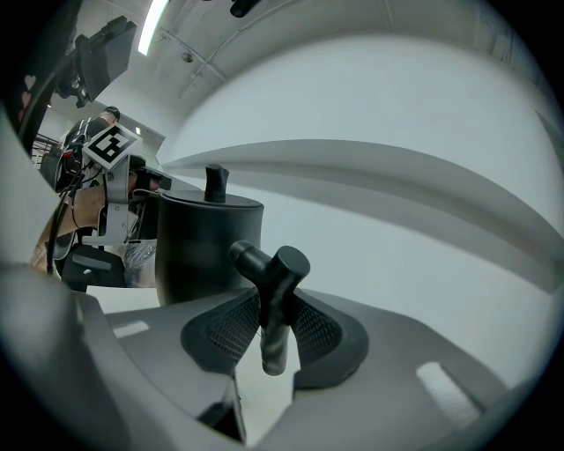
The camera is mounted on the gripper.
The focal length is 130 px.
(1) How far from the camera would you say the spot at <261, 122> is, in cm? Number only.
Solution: 51.6
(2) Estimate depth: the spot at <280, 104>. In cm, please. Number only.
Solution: 48.4
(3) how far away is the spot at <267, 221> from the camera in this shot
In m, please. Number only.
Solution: 0.594
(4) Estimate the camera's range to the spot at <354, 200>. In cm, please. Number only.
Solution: 42.8
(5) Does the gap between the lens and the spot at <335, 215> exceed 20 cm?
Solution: Yes.
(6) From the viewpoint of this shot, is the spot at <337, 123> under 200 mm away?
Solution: No.
